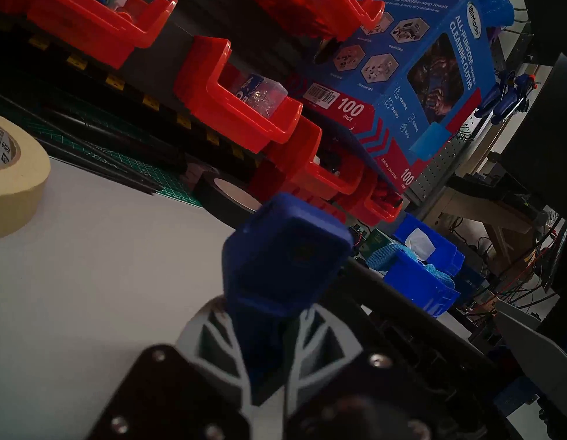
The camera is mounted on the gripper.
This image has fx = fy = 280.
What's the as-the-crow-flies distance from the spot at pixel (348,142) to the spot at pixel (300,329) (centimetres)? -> 30.9 centimetres
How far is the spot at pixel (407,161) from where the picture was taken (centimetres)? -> 39.4 centimetres
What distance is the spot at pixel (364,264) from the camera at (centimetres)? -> 58.2 centimetres
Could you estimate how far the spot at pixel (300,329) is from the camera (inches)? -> 3.2 inches
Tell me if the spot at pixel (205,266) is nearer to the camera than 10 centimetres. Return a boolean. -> false
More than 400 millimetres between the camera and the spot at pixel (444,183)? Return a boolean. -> true
